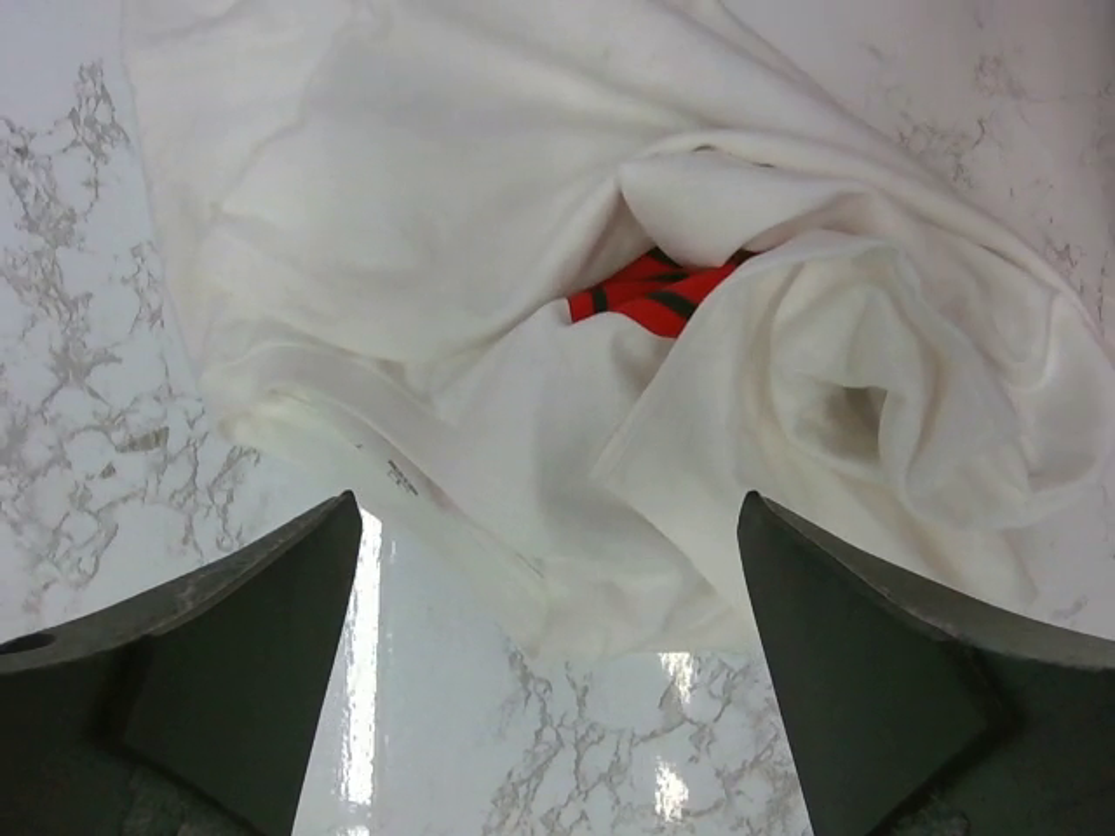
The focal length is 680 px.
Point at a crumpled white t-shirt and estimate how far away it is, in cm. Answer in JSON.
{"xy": [436, 227], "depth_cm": 31.3}
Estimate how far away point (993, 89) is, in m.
0.308
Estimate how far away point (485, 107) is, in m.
0.317
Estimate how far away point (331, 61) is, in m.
0.321
